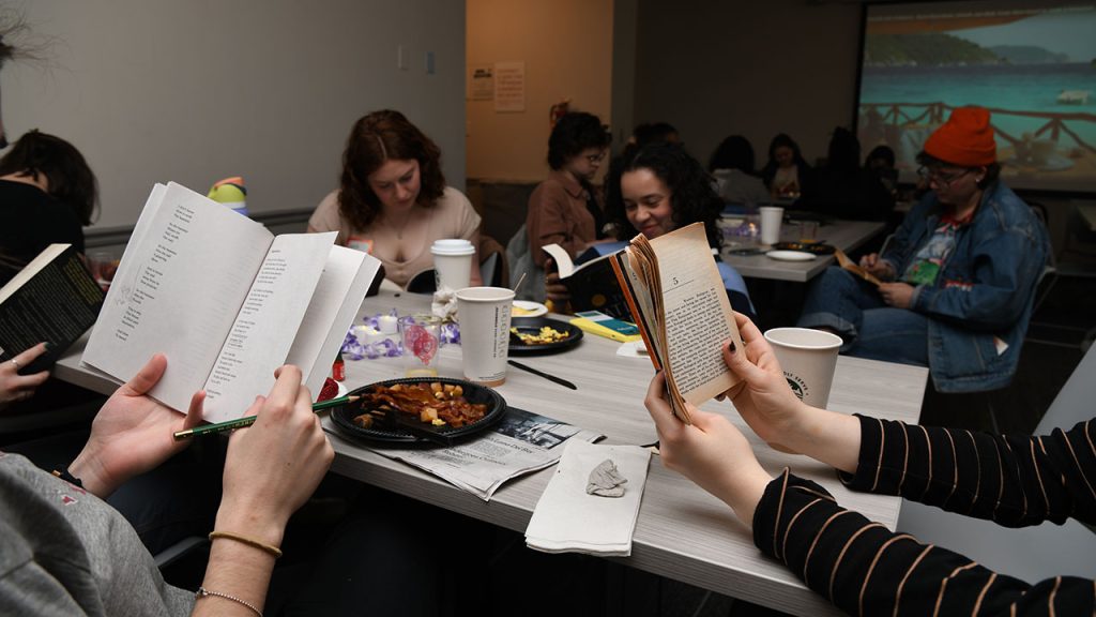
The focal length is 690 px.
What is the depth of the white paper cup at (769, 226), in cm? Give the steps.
Edge pixels: (771, 206), (771, 246)
Actual size ≈ 17.8 cm
Size in the image = 246 − 206 = 40 px
Distance from the camera = focal length × actual size / size in the image = 690 × 17.8 / 40 = 307.1 cm
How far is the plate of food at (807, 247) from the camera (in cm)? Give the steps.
Edge pixels: (772, 247), (835, 249)
Actual size ≈ 27.0 cm
Size in the image = √((835 − 772)² + (249 − 247)²) = 63 px
Distance from the camera = focal length × actual size / size in the image = 690 × 27.0 / 63 = 295.7 cm
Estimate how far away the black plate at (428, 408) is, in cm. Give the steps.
Edge pixels: (329, 411), (506, 411)
Actual size ≈ 25.2 cm
Size in the image = 506 − 329 = 177 px
Distance from the camera = focal length × actual size / size in the image = 690 × 25.2 / 177 = 98.2 cm
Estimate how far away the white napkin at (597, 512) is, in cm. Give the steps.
Edge pixels: (580, 439), (556, 553)
Actual size ≈ 13.5 cm
Size in the image = √((580 − 556)² + (553 − 439)²) = 116 px
Distance from the camera = focal length × actual size / size in the image = 690 × 13.5 / 116 = 80.3 cm
